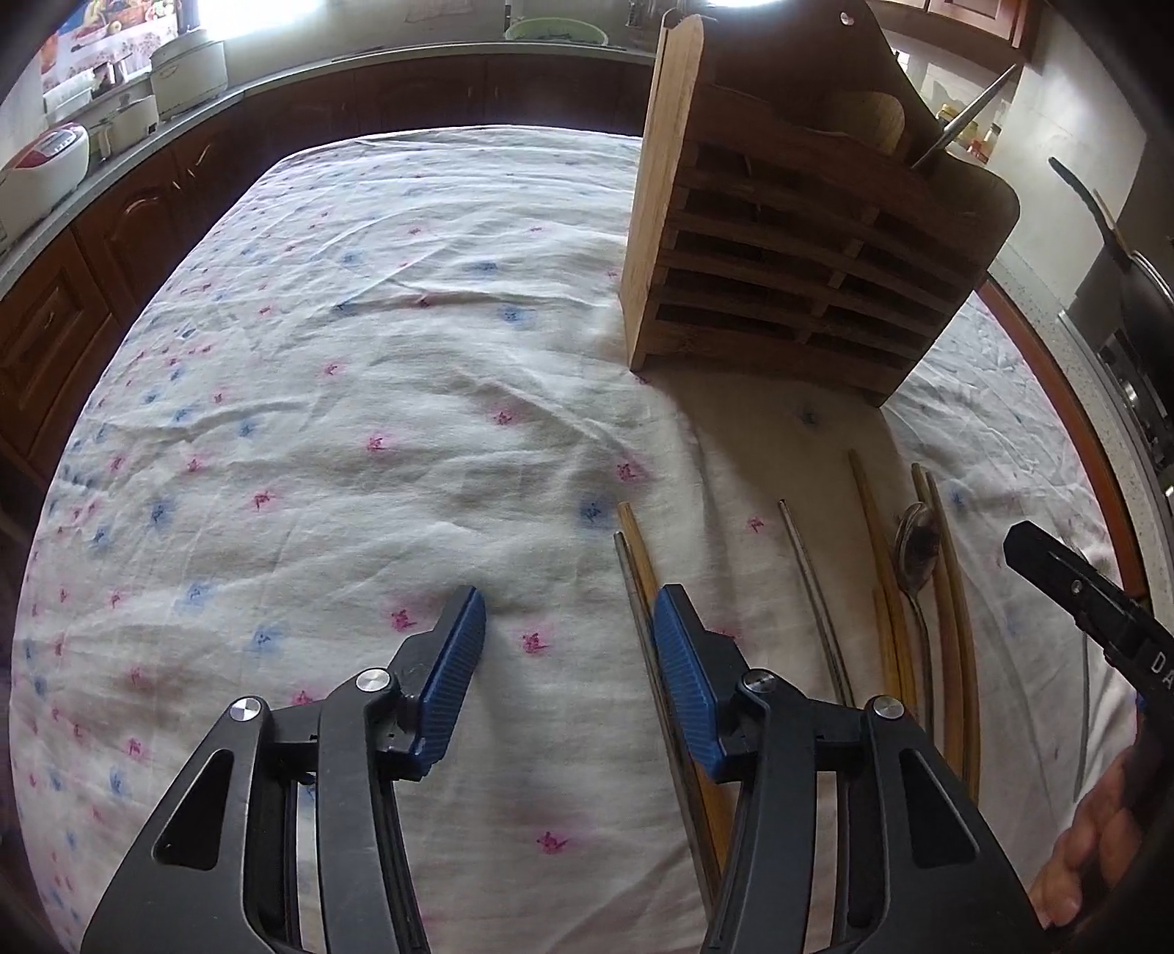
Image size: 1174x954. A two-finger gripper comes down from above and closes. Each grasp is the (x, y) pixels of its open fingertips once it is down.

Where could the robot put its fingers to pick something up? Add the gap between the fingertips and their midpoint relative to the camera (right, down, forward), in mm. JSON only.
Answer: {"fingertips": [[870, 551], [941, 547]], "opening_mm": 49, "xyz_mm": [139, 27, 143]}

